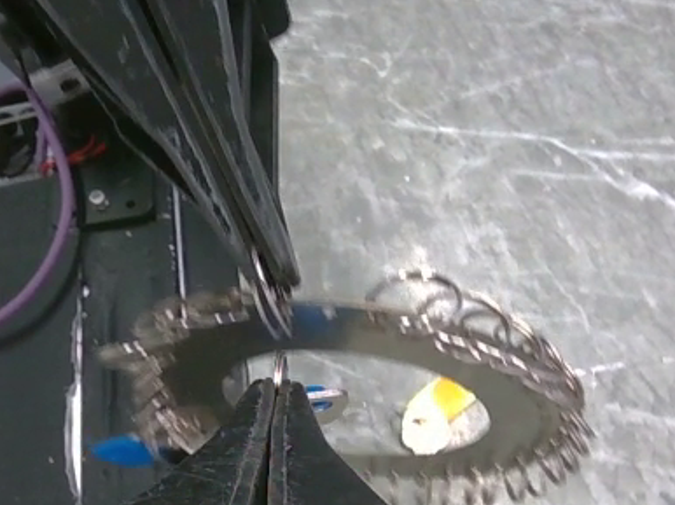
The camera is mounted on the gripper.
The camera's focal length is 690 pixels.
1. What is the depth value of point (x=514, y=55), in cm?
Somewhere near 51.4cm.
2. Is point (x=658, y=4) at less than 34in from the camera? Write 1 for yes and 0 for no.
1
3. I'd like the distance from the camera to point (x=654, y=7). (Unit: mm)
Approximately 530mm.
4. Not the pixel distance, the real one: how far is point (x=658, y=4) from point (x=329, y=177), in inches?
Around 11.1in.
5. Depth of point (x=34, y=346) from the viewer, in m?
The camera is 0.410m from point (x=34, y=346).
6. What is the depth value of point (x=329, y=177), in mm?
Roughly 468mm.
